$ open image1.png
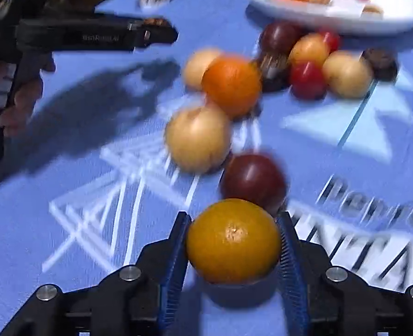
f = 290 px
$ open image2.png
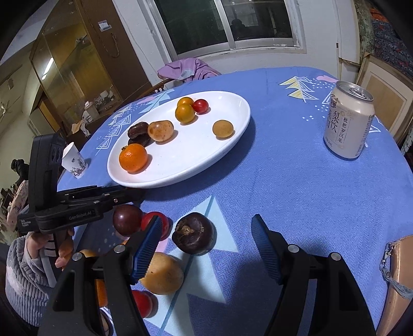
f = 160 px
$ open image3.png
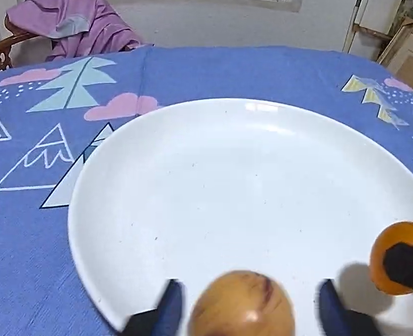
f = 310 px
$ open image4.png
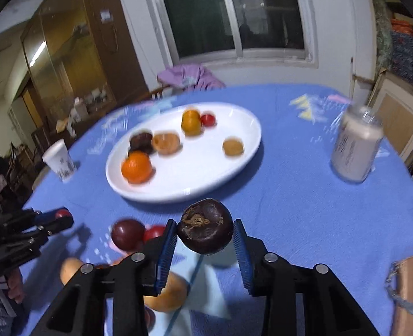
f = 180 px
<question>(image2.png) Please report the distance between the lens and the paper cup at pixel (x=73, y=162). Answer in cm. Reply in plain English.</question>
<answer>30.2 centimetres from the camera.</answer>
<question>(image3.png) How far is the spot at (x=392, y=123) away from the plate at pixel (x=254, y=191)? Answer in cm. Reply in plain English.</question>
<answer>Just about 26.7 centimetres.</answer>
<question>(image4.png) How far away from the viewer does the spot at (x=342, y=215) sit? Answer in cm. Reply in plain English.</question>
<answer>It's about 15.3 centimetres away.</answer>
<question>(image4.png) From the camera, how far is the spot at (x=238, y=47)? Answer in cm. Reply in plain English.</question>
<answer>Maybe 111.1 centimetres.</answer>
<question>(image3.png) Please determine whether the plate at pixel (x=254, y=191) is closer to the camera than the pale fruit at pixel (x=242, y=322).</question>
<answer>no</answer>
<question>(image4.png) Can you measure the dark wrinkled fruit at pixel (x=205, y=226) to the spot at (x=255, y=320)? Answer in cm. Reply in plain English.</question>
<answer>Somewhere around 9.7 centimetres.</answer>
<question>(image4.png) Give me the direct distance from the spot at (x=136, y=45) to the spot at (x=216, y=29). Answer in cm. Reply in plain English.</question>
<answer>Straight line: 65.9 centimetres.</answer>
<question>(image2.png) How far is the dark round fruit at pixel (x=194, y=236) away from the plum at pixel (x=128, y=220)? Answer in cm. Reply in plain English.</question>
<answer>approx 7.8 centimetres</answer>
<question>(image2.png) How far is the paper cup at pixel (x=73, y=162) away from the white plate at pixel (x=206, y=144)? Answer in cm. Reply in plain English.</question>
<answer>About 35.2 centimetres, straight-line.</answer>
